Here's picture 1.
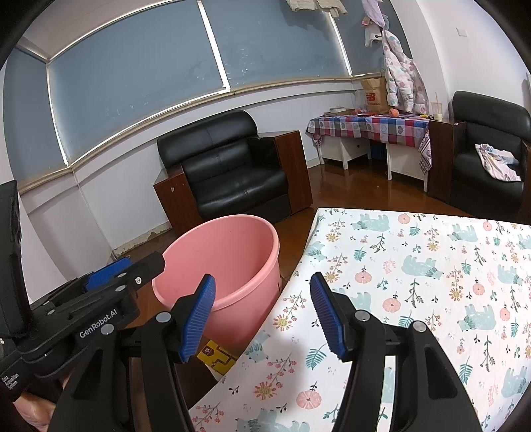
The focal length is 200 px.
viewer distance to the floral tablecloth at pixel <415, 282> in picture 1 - 20.3 cm.
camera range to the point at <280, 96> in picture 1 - 166.4 cm.
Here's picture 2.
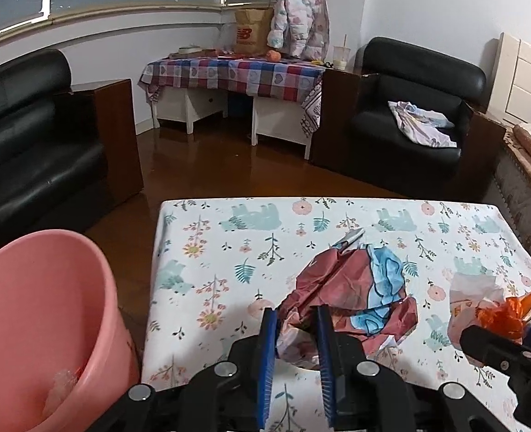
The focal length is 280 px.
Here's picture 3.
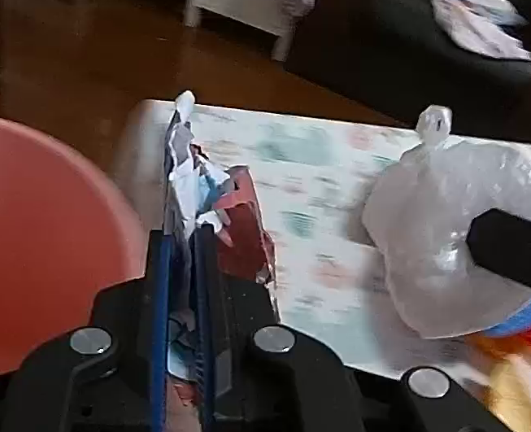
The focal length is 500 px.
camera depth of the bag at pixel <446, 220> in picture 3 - 15.1 cm.
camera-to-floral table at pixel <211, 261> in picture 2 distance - 27.4 cm.
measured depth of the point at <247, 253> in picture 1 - 43.1 cm.
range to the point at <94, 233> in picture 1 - 130.8 cm.
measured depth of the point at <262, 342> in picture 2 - 9.2 cm.
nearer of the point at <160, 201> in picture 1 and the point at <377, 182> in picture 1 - The point at <160, 201> in picture 1.
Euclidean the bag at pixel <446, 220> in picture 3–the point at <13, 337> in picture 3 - 34.5 cm.
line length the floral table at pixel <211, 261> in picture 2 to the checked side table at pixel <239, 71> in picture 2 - 146.8 cm.
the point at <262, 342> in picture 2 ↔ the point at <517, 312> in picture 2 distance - 14.5 cm.
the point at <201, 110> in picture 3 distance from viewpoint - 36.8 cm.
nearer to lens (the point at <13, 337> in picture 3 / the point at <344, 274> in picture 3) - The point at <344, 274> in picture 3.
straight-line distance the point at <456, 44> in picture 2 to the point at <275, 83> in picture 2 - 124.3 cm.
